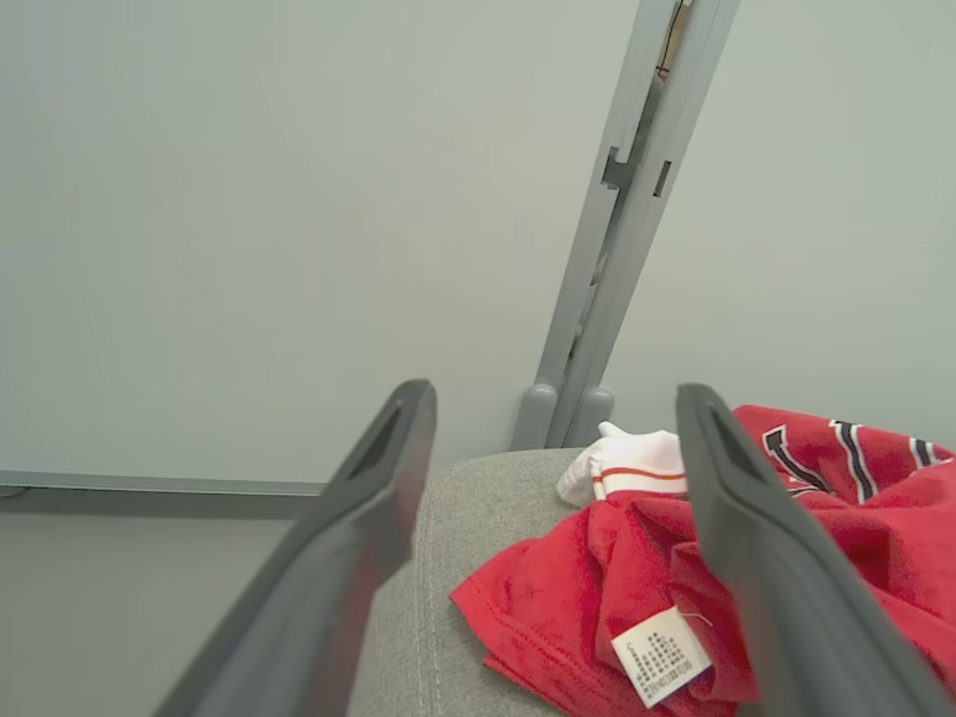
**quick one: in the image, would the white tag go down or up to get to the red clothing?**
Up.

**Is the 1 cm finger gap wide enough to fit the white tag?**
No.

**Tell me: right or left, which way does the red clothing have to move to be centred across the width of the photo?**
Left.

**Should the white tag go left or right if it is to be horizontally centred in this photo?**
Left.

